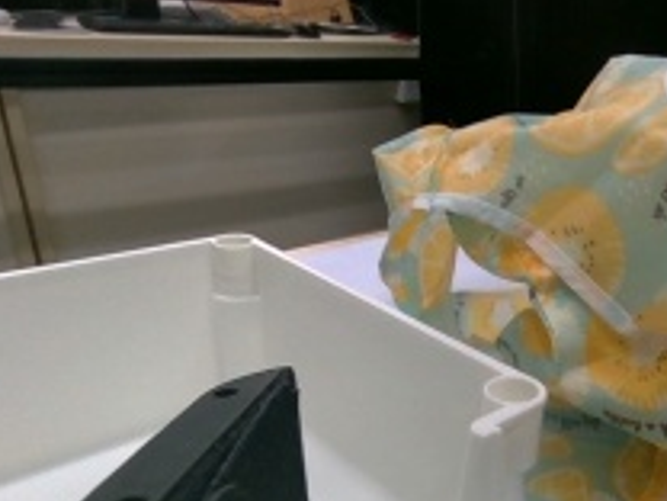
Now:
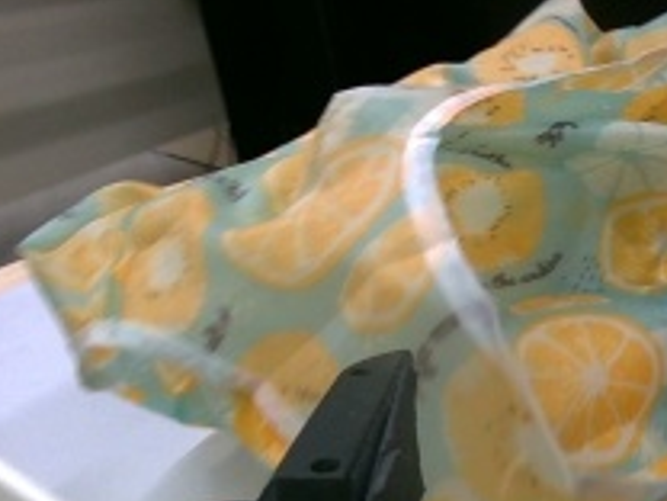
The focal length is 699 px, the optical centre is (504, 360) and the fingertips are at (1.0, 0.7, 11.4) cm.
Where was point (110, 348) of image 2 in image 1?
[428, 209]
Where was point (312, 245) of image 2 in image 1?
[599, 125]
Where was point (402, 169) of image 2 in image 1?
[664, 86]
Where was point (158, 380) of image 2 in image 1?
[456, 234]
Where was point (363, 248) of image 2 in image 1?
[637, 122]
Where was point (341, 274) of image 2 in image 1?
[618, 140]
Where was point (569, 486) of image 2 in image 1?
out of view
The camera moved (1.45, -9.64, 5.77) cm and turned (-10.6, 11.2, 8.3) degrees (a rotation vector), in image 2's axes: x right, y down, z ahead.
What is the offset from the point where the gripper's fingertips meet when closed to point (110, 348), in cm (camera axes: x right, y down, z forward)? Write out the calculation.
In image 1: (428, 209)
Lens distortion: small
Without the rotation = (428, 209) rotated by (10.6, -11.2, -8.3) degrees = (242, 81)
Shift in y = 81 - 348 = -267 px
Pixels from centre = 81 - 360 = -279 px
Depth = (focal length * move down - pixels from centre * move ahead) / shift = (699 * (-9.64) - (-279) * 5.77) / (-267) = (-6738.36 - (-1609.83)) / (-267) = -5128.53 / (-267) = 19.2 cm
Right of the camera = (x - centre x) * depth / focal length = (110 - 504) * 19.2 / 699 = -10.8 cm
Down from the camera = (y - centre y) * depth / focal length = (348 - 360) * 19.2 / 699 = -0.3 cm
From the fingertips = (right, down, depth) - fingertips = (-10.8, -0.3, 19.2) - (1.0, 0.7, 11.4) = (-11.8, -1.0, 7.8) cm
Is that point where the fingertips would close? no
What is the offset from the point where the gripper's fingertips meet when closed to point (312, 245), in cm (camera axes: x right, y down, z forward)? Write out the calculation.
In image 1: (599, 125)
Lens distortion: small
Without the rotation = (599, 125) rotated by (10.6, -11.2, -8.3) degrees = (416, -32)
Shift in y = -32 - 245 = -277 px
Pixels from centre = -32 - 360 = -392 px
Depth = (focal length * move down - pixels from centre * move ahead) / shift = (699 * (-9.64) - (-392) * 5.77) / (-277) = (-6738.36 - (-2261.84)) / (-277) = -4476.52 / (-277) = 16.2 cm
Right of the camera = (x - centre x) * depth / focal length = (312 - 504) * 16.2 / 699 = -4.4 cm
Down from the camera = (y - centre y) * depth / focal length = (245 - 360) * 16.2 / 699 = -2.7 cm
From the fingertips = (right, down, depth) - fingertips = (-4.4, -2.7, 16.2) - (1.0, 0.7, 11.4) = (-5.4, -3.4, 4.8) cm
Is that point where the fingertips would close? no
